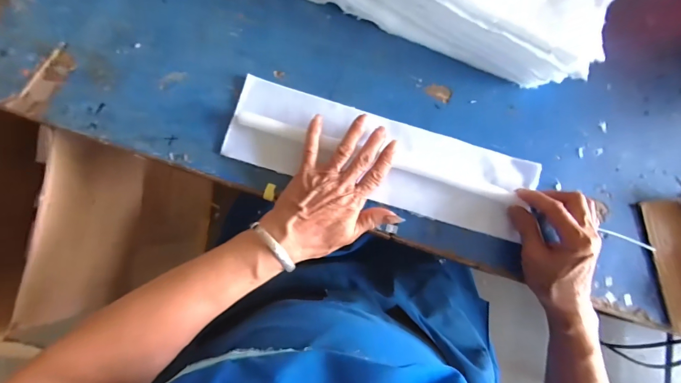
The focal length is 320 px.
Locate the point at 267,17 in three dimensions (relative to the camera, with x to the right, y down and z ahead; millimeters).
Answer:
(-82, -198, 366)

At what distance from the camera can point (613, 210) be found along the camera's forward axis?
375 millimetres

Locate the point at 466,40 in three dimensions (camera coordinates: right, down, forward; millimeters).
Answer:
(137, -164, 350)

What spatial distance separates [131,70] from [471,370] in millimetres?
504

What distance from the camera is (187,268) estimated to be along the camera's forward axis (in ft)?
0.920

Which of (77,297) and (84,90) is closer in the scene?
(84,90)

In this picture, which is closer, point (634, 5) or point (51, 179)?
point (51, 179)

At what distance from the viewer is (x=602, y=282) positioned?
0.360m

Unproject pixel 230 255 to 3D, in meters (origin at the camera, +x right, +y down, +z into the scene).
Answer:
(-0.098, 0.058, 0.289)

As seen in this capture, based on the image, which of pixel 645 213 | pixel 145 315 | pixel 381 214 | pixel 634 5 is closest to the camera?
pixel 145 315

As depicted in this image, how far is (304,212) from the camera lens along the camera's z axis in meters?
0.305

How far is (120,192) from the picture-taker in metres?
0.460

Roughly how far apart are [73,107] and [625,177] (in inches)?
24.07

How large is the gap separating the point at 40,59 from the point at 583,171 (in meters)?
0.602

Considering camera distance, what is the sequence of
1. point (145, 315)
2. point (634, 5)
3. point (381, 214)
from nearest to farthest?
point (145, 315)
point (381, 214)
point (634, 5)

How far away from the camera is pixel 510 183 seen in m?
0.358

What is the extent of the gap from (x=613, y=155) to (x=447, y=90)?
0.708 ft

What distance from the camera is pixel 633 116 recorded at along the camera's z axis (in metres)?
0.395

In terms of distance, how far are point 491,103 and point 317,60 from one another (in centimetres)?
20.8

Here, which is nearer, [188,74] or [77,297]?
[188,74]

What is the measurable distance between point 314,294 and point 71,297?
0.296 metres

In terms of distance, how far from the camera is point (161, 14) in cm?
34.8

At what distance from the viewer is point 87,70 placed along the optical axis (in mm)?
331
